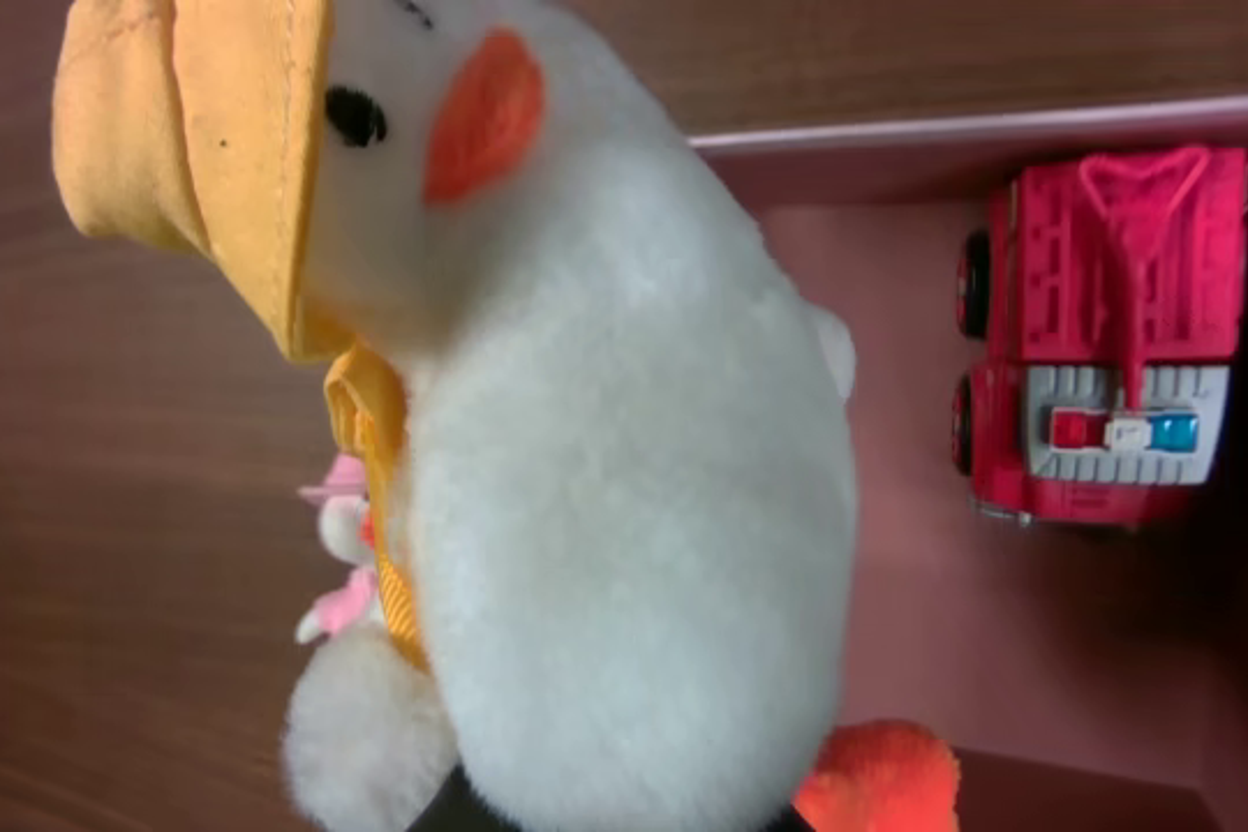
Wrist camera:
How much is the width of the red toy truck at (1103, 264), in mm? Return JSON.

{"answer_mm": 75}

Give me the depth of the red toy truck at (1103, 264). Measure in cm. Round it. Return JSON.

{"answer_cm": 17}

